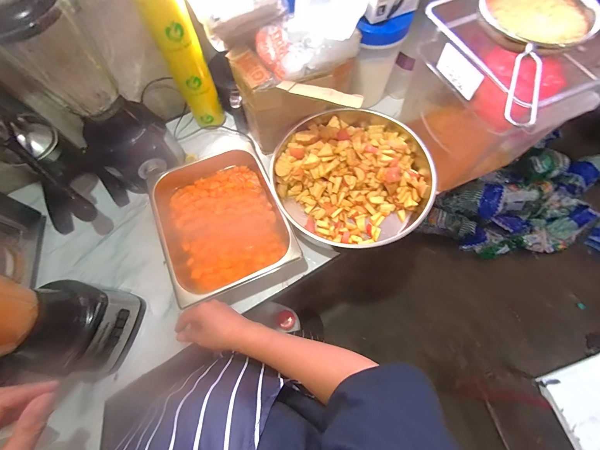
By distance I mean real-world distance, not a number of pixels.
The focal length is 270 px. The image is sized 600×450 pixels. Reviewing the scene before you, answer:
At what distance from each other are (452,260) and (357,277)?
1.524 feet

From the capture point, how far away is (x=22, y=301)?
0.387 m

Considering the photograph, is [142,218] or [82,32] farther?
[142,218]

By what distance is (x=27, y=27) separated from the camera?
38.3 cm

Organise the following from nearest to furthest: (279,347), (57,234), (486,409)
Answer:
(279,347) → (57,234) → (486,409)

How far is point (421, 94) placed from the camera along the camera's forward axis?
687 mm

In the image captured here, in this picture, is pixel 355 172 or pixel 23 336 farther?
pixel 355 172

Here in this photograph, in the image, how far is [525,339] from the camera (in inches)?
44.81

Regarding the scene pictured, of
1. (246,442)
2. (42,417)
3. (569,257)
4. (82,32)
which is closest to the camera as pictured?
(246,442)

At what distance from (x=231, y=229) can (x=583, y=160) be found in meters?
1.782

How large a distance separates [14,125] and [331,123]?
67.0cm

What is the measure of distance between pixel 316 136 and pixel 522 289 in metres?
1.198

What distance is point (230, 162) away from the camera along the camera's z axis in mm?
700

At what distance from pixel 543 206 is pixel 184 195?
1.609 m

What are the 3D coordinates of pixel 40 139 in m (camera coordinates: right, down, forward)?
(-0.548, -0.180, 0.579)

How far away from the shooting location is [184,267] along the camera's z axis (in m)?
0.619

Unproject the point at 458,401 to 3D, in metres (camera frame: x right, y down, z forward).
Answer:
(0.763, 0.849, 1.324)

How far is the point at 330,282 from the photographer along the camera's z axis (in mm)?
1252

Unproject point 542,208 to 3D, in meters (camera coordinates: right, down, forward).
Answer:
(1.183, -0.082, 1.340)

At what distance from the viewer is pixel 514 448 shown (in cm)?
108.5

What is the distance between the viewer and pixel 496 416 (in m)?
1.124

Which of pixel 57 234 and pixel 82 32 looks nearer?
pixel 82 32

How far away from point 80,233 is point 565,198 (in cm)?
194.1
